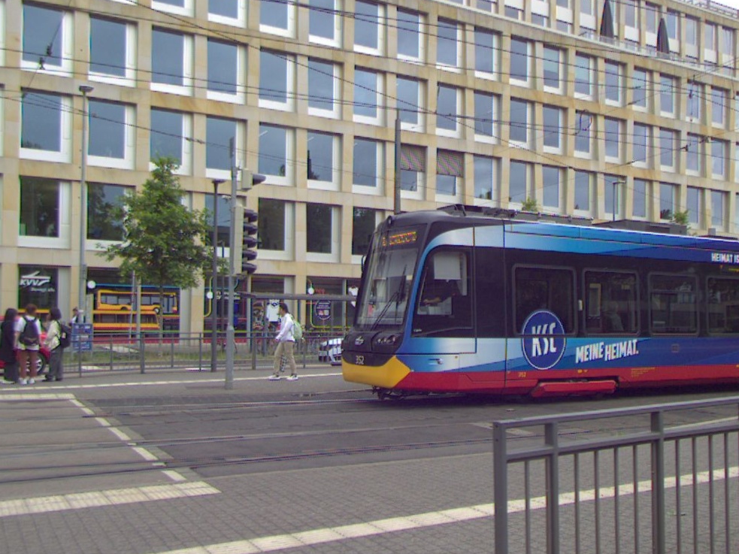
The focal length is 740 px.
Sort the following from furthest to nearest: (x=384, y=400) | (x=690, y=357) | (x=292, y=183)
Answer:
(x=292, y=183) → (x=690, y=357) → (x=384, y=400)

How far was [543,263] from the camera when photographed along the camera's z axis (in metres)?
13.8

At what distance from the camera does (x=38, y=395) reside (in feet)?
44.3

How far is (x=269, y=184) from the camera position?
3794cm

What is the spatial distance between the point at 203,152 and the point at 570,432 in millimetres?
29658

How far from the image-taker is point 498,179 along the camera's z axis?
45.4 metres

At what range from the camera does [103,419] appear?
34.8ft

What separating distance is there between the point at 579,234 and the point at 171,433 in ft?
28.1

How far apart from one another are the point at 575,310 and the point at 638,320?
1703mm

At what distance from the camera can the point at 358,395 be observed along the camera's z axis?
13997 millimetres

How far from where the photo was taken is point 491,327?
13.1 meters

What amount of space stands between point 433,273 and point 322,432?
6.26 m

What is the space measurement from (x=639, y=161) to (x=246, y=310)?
30.3 m

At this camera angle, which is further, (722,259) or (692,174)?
(692,174)

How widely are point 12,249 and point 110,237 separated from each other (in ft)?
13.8

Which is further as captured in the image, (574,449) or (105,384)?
(105,384)

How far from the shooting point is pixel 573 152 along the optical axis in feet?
160

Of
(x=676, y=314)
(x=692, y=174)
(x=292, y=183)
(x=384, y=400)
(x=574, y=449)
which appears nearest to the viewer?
(x=574, y=449)

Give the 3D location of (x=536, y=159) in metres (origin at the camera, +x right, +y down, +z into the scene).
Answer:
(10.53, -7.08, 46.97)

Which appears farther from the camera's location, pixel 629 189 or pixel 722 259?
pixel 629 189

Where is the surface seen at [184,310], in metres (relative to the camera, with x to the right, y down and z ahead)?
(-8.97, 1.58, 35.89)

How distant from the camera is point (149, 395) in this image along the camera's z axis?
13420mm

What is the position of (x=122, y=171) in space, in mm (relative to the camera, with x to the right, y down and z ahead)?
(-11413, -4684, 34430)
